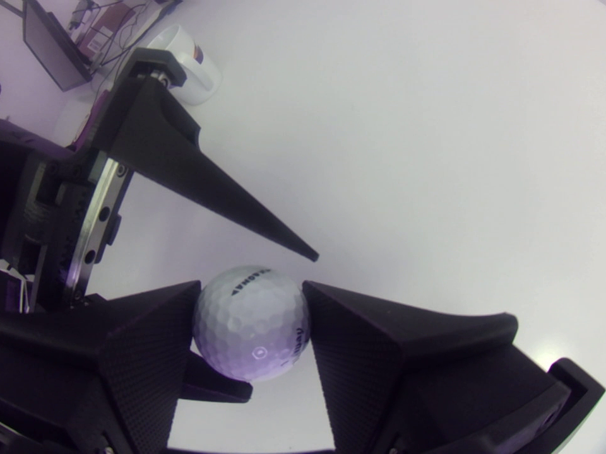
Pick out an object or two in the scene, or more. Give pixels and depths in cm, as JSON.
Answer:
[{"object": "ball", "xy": [249, 325], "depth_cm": 9.8}, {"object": "cup", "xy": [185, 56], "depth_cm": 27.6}]

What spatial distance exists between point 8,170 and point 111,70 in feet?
3.044

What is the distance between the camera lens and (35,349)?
3.5 centimetres

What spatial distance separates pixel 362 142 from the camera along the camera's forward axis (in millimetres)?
235

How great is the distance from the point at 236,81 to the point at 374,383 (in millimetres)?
367

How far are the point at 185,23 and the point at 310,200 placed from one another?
1.925ft

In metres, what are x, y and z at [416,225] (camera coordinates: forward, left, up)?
(0.198, -0.082, 0.000)

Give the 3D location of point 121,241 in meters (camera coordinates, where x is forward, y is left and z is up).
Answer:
(0.344, 0.249, -0.023)

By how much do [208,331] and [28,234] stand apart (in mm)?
80

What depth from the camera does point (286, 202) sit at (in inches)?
9.80

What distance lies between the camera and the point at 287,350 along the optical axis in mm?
105

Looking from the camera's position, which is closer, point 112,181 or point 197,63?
point 112,181

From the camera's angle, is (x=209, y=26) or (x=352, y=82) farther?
(x=209, y=26)

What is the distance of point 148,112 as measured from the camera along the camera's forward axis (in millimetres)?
80

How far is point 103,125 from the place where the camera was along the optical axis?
7.9 centimetres

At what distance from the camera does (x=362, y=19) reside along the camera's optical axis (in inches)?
10.87

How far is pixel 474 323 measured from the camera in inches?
2.49

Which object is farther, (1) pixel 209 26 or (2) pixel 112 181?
(1) pixel 209 26
